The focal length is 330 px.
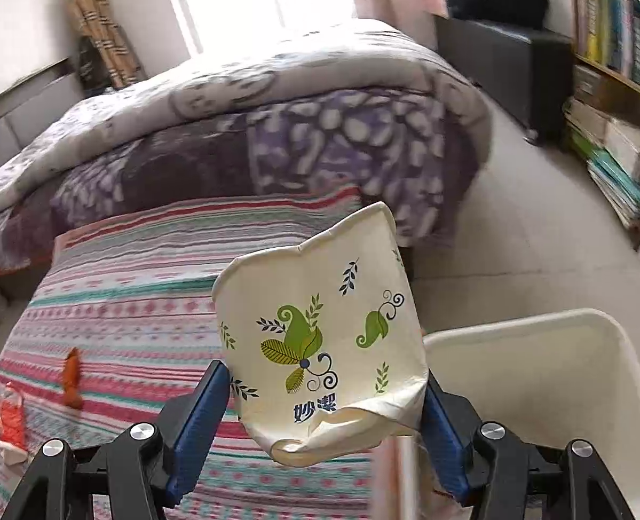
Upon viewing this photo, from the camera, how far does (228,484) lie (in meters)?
0.193

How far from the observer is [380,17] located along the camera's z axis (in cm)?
172.3

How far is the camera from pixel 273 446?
0.098 meters

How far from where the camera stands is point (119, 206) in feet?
1.721

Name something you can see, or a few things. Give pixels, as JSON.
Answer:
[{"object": "smooth white plastic bin", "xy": [634, 362]}]

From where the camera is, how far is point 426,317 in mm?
567

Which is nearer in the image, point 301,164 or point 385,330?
point 385,330

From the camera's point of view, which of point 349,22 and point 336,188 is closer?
point 336,188

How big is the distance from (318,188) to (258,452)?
1.131 ft

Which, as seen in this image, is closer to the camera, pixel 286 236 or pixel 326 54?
pixel 286 236

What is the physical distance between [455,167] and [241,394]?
1.494ft

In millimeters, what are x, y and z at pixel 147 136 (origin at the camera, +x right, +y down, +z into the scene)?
(-336, -247, 550)

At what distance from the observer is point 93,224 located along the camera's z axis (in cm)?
53.9

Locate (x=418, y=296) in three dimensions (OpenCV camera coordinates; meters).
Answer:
(0.187, 0.068, 0.603)

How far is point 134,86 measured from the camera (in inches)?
62.13

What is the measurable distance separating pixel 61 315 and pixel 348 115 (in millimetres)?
498

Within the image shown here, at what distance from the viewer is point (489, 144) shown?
1.678 feet

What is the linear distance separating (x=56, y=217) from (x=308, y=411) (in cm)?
77.0
